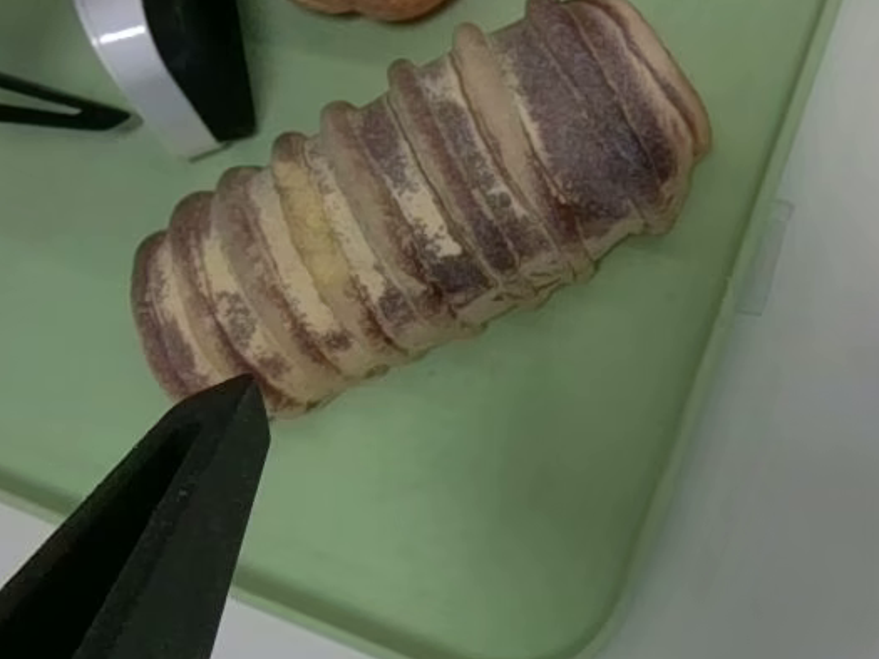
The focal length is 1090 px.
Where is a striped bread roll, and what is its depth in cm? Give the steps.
Pixel: (421, 216)
Opposite edges: (151, 366), (676, 63)
Span in the image = sqrt((676 - 151)^2 + (366 - 63)^2) = 606 px
Actual span ≈ 14.8 cm
Distance from the camera = focal length * actual span / span in the image = 1090 * 14.8 / 606 = 26.6 cm
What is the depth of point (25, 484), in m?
0.32
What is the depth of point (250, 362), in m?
0.26
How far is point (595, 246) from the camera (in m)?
0.27
